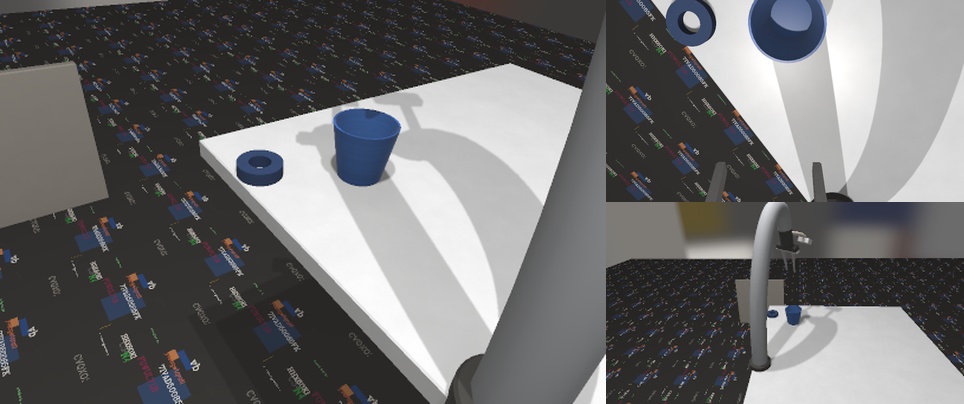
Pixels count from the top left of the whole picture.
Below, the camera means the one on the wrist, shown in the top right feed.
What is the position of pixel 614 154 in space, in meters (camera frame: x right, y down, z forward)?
(-0.926, 0.291, 1.569)

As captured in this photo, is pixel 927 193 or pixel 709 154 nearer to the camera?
pixel 927 193

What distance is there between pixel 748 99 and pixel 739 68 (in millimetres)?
52

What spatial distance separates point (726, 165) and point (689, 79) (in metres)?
0.50

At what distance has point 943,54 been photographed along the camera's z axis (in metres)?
0.41

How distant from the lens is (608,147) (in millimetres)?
1553

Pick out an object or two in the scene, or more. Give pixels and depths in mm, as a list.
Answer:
- cup (787, 28): 407 mm

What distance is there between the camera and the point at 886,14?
1.290 feet

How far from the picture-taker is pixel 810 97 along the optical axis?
17.73 inches

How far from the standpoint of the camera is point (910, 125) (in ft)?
1.49

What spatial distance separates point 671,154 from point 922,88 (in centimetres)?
140.4

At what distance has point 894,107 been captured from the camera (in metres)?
0.45

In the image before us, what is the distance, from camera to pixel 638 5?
1.24 m

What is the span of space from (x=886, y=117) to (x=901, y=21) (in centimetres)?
14.7

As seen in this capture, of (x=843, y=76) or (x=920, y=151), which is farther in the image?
(x=920, y=151)

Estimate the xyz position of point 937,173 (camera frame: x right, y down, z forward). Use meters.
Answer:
(0.258, 0.121, 0.486)

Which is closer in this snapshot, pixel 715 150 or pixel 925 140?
pixel 925 140

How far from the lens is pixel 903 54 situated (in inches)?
16.24
